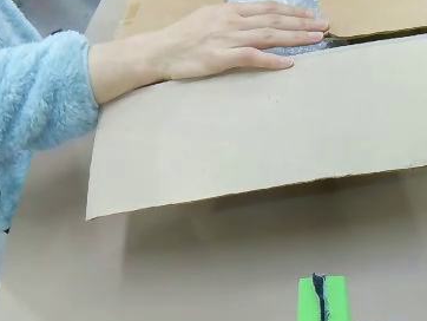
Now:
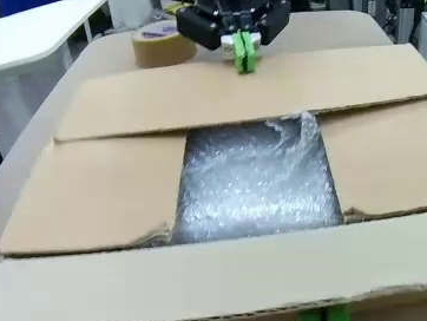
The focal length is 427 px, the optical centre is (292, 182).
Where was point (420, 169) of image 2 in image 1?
[380, 9]
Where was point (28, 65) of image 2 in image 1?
out of view
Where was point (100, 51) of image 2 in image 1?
out of view
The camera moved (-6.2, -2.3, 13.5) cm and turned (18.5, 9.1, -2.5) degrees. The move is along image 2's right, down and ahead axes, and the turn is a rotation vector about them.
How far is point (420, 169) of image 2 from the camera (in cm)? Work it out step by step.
Match in image 1: (380, 9)
Lens distortion: too large to triangulate
Depth ≈ 28.1 cm
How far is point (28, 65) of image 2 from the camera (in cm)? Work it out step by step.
Match in image 1: out of view, so can't triangulate
Depth ≈ 89.0 cm
